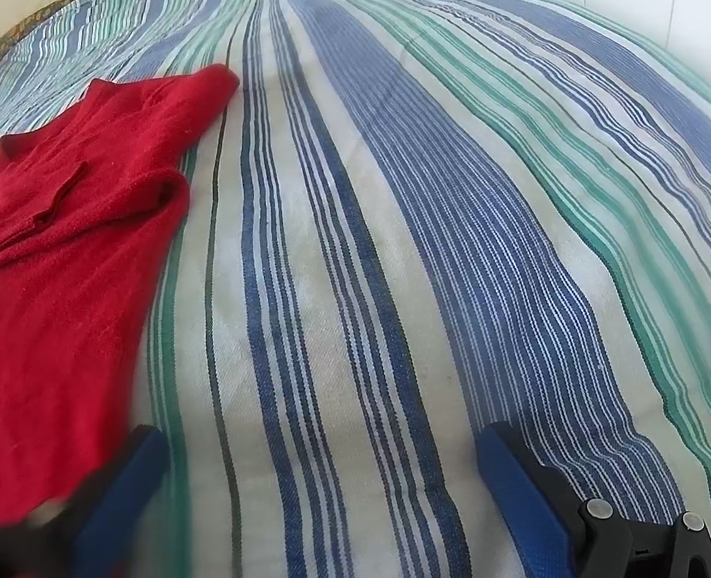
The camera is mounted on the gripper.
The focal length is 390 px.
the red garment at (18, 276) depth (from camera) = 13 centimetres.
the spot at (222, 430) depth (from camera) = 10 centimetres.
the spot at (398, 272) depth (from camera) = 13 centimetres.
